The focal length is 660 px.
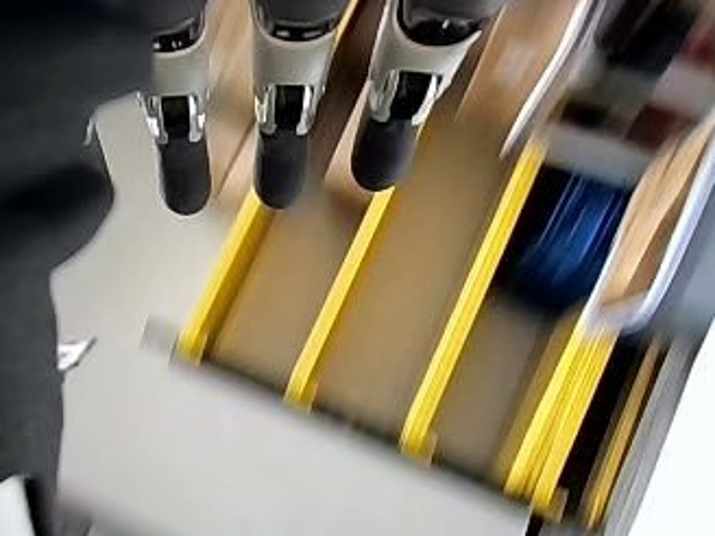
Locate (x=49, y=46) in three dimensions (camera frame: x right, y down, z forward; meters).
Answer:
(-0.025, -0.018, 0.050)

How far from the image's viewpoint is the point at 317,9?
120 mm

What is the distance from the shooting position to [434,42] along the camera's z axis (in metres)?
0.13

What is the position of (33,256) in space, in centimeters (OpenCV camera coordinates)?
(-2.9, -0.1, 5.5)

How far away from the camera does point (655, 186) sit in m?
1.67

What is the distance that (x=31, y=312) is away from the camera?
0.193 feet

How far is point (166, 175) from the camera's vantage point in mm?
179

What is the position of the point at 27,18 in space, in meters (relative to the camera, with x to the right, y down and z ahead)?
(-0.025, -0.019, 0.048)

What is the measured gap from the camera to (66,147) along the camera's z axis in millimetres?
56

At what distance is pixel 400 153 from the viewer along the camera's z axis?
18.3cm

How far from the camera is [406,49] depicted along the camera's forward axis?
0.13 metres

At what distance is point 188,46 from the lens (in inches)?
4.93
